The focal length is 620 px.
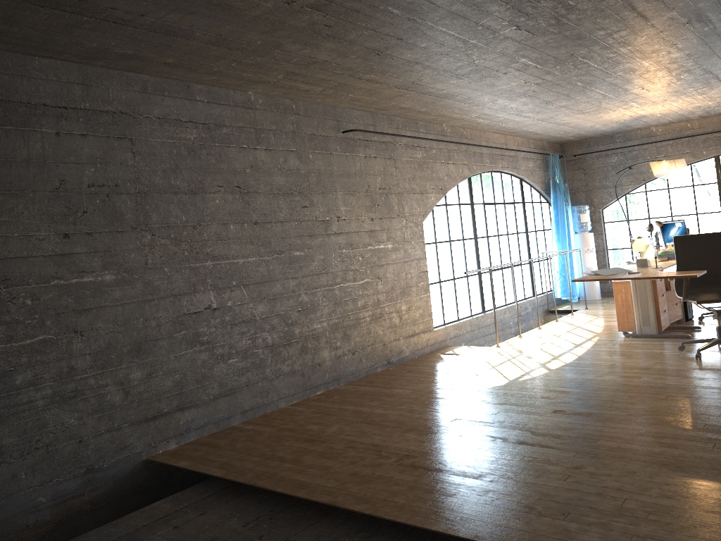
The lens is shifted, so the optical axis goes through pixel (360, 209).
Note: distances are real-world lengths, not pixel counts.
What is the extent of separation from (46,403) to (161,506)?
2.91 ft

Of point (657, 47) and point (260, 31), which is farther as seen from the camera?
point (657, 47)

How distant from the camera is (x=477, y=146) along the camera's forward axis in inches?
312

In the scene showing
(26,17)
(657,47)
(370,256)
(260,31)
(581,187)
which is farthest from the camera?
(581,187)

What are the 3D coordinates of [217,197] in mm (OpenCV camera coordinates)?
(-1066, -93, 4624)

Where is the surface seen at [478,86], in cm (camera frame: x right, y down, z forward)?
(106, -111, 559)

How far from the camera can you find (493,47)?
4.42 m

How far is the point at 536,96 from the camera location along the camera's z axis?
6230mm

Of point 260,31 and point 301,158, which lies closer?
point 260,31

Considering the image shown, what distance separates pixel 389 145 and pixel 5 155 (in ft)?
12.3

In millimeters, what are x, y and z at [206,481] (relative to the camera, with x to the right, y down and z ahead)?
(-906, 1597, 3659)

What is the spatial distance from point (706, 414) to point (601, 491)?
134 cm

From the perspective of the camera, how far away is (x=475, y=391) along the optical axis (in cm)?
480

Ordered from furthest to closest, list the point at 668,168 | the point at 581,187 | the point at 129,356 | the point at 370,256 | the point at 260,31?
the point at 581,187, the point at 668,168, the point at 370,256, the point at 129,356, the point at 260,31

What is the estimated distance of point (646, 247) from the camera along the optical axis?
6.08 m

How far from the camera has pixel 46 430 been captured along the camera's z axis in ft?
11.5

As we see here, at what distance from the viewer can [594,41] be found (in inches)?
178

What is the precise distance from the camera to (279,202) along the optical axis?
201 inches

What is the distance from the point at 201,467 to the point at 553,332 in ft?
15.2

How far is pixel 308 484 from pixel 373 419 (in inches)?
44.6

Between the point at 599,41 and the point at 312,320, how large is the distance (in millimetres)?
3139

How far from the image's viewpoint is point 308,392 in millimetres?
5137
